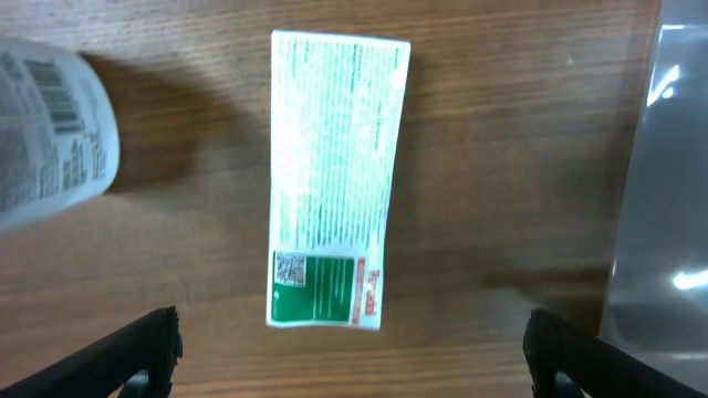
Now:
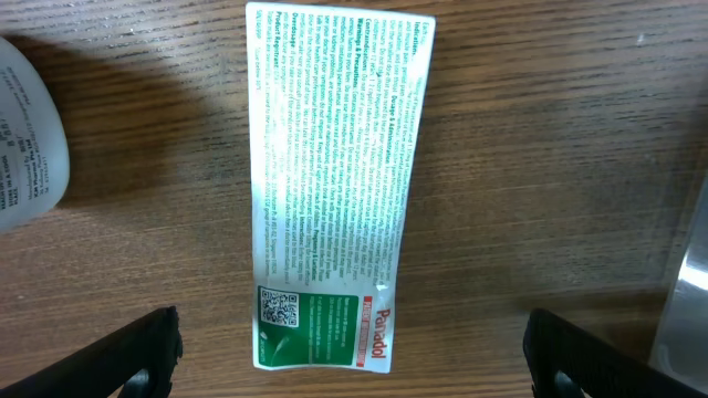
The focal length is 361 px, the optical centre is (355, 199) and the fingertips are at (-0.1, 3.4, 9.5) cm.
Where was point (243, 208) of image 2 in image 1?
[261, 195]
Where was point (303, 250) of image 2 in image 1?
[310, 220]
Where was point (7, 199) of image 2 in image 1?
[79, 178]
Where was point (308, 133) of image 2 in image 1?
[315, 129]
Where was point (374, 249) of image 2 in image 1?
[366, 219]
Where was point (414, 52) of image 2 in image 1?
[395, 69]
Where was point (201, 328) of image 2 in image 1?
[222, 300]
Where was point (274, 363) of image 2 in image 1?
[284, 319]
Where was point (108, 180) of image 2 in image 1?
[149, 171]
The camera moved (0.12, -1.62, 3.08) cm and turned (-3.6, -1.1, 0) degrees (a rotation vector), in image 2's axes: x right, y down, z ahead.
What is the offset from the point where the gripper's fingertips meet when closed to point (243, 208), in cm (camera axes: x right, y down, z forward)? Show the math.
In image 1: (261, 195)
Lens distortion: small
With the camera's turn undone = (261, 195) rotated by (3.6, 1.1, 0) degrees = (268, 172)
Parallax in y = 172 - 208 = -36 px
Pixels from centre = 172 - 199 = -27 px
Depth = (focal length * move down - pixels from centre * move ahead) / parallax = (361 * (-1.62) - (-27) * 3.08) / (-36) = (-584.82 - (-83.16)) / (-36) = -501.66 / (-36) = 13.9 cm
Right of the camera = (x - centre x) * depth / focal length = (243 - 355) * 13.9 / 361 = -4.3 cm
Down from the camera = (y - centre y) * depth / focal length = (208 - 199) * 13.9 / 361 = 0.3 cm
From the fingertips = (right, down, depth) - fingertips = (-4.3, 0.3, 13.9) - (-0.1, 3.4, 9.5) = (-4.2, -3.1, 4.4) cm
Would the fingertips close on that exact spot? no
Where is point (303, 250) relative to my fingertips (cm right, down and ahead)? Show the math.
In image 1: (310, 220)
Lens distortion: small
With the camera's turn undone = (310, 220) rotated by (3.6, 1.1, 0) degrees = (317, 197)
Parallax in y = 197 - 250 = -53 px
Pixels from centre = 197 - 199 = -2 px
Depth = (focal length * move down - pixels from centre * move ahead) / parallax = (361 * (-1.62) - (-2) * 3.08) / (-53) = (-584.82 - (-6.16)) / (-53) = -578.66 / (-53) = 10.9 cm
Right of the camera = (x - centre x) * depth / focal length = (303 - 355) * 10.9 / 361 = -1.6 cm
Down from the camera = (y - centre y) * depth / focal length = (250 - 199) * 10.9 / 361 = 1.5 cm
From the fingertips = (right, down, depth) - fingertips = (-1.6, 1.5, 10.9) - (-0.1, 3.4, 9.5) = (-1.5, -1.9, 1.4) cm
Would the fingertips close on that exact spot? no
